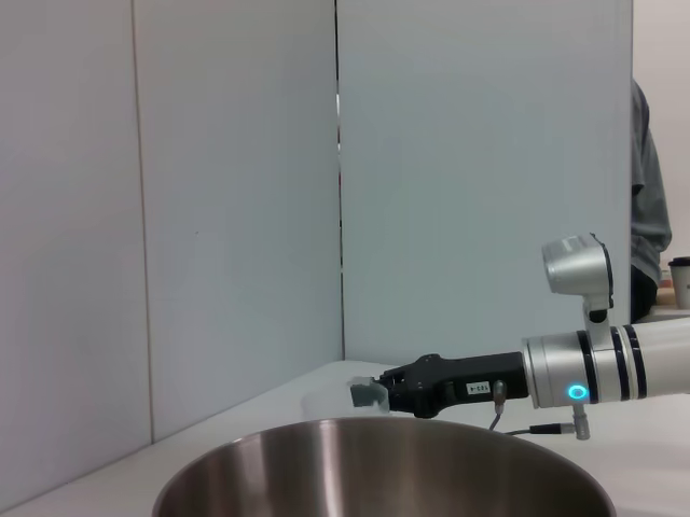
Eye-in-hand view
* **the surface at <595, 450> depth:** 60.8 cm
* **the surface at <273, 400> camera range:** 80.2 cm
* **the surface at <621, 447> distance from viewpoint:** 61.5 cm
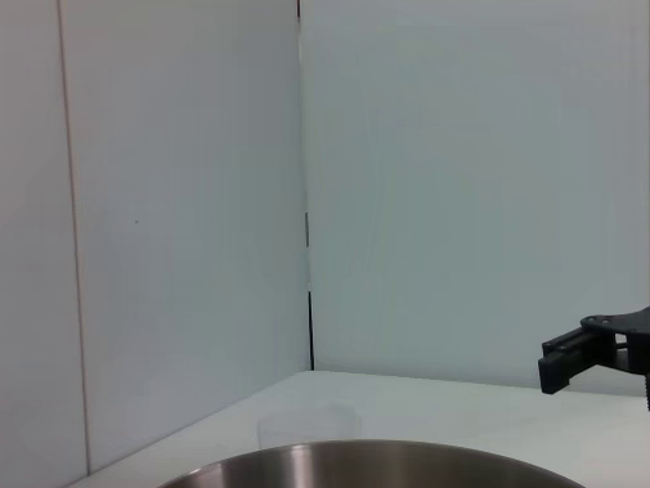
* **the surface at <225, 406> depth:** 84.7 cm
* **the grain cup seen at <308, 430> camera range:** 74.8 cm
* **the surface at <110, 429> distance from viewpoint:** 68.1 cm
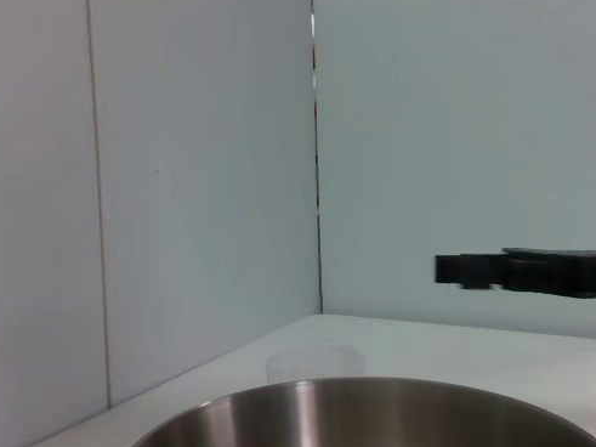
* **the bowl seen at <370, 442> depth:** 43.0 cm
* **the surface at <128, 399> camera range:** 69.7 cm
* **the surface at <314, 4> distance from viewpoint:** 100.6 cm
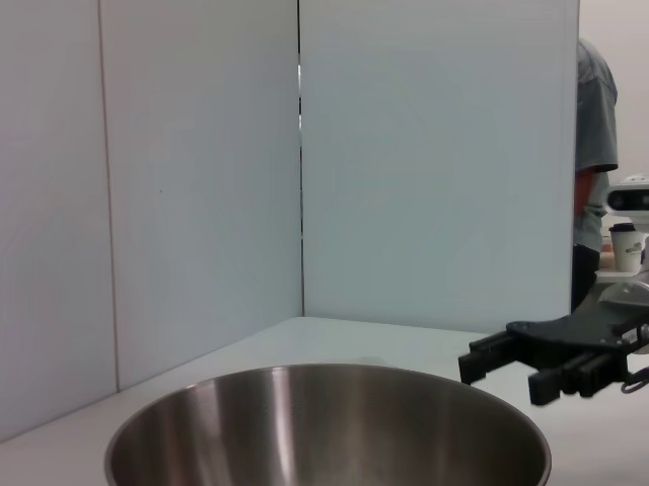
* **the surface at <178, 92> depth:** 73.3 cm
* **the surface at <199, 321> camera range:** 77.5 cm
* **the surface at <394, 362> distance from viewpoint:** 73.3 cm
